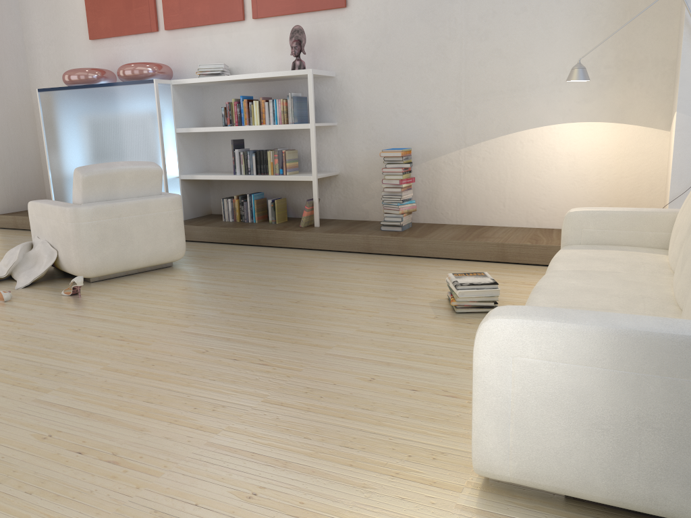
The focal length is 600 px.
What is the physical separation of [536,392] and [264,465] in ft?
2.99

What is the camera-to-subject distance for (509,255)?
4535 mm

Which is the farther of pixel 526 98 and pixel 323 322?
pixel 526 98

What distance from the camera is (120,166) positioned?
443 cm

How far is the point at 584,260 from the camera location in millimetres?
2961

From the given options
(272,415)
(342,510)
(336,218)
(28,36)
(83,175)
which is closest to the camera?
(342,510)

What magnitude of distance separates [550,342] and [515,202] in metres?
3.77

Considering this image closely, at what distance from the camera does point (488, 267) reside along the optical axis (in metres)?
4.47

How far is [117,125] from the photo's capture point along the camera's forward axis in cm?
602

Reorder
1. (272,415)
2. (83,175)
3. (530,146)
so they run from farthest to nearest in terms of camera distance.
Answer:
(530,146) → (83,175) → (272,415)

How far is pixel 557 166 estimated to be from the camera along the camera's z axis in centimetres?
492

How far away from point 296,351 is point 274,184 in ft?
11.4

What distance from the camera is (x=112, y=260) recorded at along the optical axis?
4386mm

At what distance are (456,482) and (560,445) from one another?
1.24 feet

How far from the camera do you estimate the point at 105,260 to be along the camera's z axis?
171 inches

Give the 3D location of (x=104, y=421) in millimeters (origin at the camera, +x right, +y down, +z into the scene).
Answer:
(-921, 622, 2285)

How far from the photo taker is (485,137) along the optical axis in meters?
5.12

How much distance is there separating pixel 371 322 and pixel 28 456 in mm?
1805

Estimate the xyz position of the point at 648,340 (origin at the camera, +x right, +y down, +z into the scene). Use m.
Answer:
(0.73, 0.20, 1.44)

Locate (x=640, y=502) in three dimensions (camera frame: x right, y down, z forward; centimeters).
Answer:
(76, 63, 154)

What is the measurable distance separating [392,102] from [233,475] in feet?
13.7

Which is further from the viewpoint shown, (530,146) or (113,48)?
(113,48)

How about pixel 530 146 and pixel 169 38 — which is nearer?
pixel 530 146
